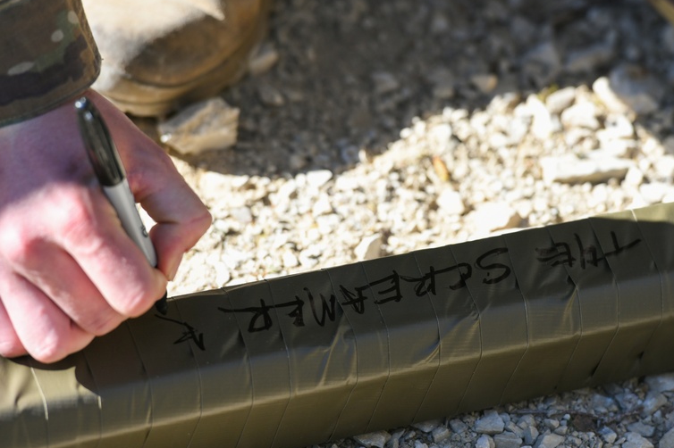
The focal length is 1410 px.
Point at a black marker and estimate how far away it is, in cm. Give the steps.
Location: (114, 180)
Edge pixels: (80, 98), (166, 311)
Apparent span = sqrt((166 - 80)^2 + (311 - 98)^2) = 230 px
Real span ≈ 10.6 cm
Depth = focal length * real span / apparent span = 1410 * 10.6 / 230 = 65.0 cm
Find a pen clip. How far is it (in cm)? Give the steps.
Location: (99, 145)
Edge pixels: (80, 98), (114, 185)
Apparent span = sqrt((114 - 80)^2 + (185 - 98)^2) = 93 px
Real span ≈ 4.3 cm
Depth = focal length * real span / apparent span = 1410 * 4.3 / 93 = 65.2 cm
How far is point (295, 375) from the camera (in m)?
0.726
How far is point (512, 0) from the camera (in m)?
1.094
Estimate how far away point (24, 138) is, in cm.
68.9
